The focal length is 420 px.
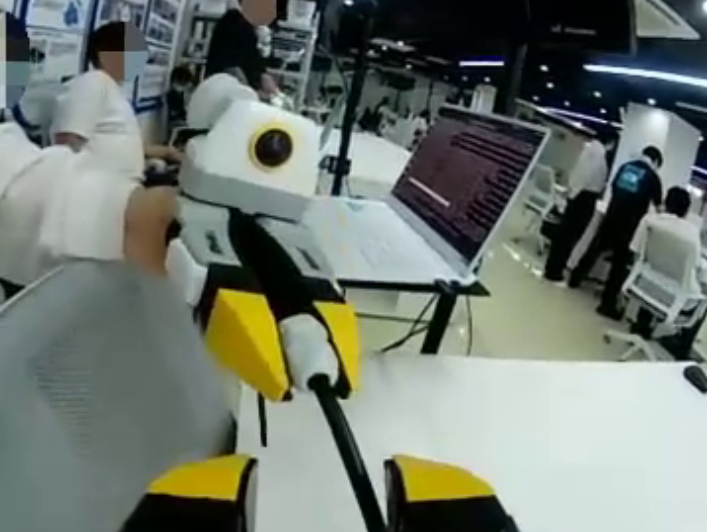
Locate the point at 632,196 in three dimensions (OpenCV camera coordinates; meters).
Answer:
(2.384, -0.595, 2.929)

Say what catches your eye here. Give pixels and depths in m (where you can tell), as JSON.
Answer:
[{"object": "gland", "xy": [309, 360], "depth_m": 0.148}, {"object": "cable", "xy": [354, 461]}]

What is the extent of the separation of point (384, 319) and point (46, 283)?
1957 millimetres

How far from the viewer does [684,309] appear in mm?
2032

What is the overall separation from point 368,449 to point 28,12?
6.689ft

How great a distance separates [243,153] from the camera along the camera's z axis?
22.5 centimetres

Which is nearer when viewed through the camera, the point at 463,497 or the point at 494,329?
the point at 463,497

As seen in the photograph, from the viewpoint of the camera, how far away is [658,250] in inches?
85.43

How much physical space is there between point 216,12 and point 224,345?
4544mm

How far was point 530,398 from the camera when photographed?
1.967 ft

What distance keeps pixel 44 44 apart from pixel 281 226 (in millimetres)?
2021

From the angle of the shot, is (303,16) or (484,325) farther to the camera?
(303,16)

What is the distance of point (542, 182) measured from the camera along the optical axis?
13.904ft

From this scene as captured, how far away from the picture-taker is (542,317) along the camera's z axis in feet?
9.126

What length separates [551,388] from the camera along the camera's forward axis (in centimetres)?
63.7

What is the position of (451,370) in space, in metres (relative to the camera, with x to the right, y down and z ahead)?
(0.155, 0.164, 0.630)

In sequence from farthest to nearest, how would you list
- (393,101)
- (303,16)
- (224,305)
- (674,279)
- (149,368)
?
(393,101) → (303,16) → (674,279) → (149,368) → (224,305)

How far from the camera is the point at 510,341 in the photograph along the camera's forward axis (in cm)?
236.5
